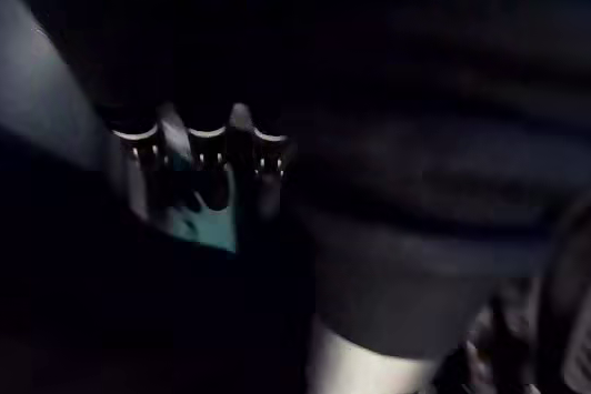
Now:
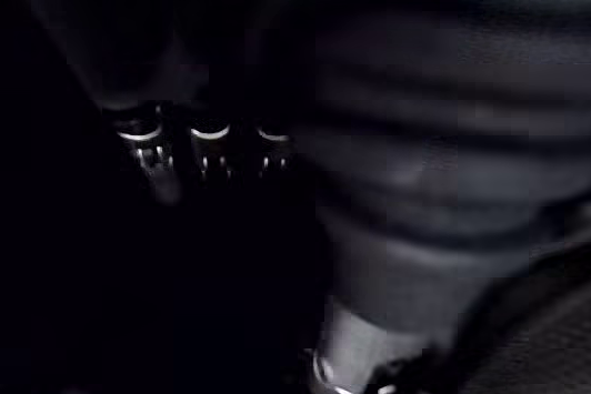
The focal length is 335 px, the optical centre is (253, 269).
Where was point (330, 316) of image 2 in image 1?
on the gripper
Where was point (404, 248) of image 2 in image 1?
moved
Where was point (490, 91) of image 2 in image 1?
on the gripper
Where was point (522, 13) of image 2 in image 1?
on the gripper
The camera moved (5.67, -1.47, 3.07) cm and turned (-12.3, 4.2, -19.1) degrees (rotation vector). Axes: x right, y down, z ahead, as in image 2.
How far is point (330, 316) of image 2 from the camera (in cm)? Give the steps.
In image 1: it moves with the camera, so can't triangulate
Depth by eye ~ 12.1 cm
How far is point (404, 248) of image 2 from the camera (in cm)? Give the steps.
In image 1: it moved, so can't triangulate
Depth by eye ~ 8.8 cm
